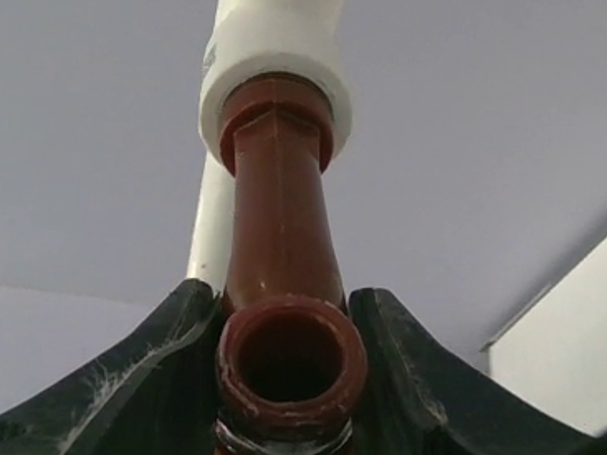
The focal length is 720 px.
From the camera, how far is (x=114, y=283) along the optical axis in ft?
2.917

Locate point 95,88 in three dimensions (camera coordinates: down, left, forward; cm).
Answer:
(-11.9, 17.8, 60.4)

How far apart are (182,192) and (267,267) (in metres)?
0.612

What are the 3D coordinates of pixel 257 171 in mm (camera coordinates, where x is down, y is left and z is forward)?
(-12, 9, 145)

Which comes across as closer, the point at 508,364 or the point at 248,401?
the point at 248,401

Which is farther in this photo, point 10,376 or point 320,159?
point 10,376

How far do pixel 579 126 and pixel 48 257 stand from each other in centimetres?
60.3

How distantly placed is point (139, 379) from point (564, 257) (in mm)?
759

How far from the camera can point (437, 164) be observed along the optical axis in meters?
0.674

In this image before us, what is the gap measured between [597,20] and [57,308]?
698 mm

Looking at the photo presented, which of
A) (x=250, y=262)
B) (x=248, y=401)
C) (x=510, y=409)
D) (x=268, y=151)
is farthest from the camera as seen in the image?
(x=268, y=151)

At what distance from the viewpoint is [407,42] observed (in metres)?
0.550

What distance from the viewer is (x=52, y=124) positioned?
0.648 m

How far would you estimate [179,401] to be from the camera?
0.084 meters

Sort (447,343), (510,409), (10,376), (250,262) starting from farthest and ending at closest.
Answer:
(447,343) > (10,376) > (250,262) > (510,409)

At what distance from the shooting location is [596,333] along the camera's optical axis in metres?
0.701

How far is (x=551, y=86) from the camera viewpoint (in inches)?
22.62

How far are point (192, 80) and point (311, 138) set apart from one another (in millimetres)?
455

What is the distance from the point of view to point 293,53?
16.1cm

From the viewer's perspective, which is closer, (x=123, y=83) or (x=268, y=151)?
(x=268, y=151)

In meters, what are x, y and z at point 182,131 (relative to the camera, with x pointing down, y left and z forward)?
(-0.087, 0.109, 0.645)

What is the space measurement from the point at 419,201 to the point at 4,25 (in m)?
0.416

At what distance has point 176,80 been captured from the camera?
59.4 centimetres
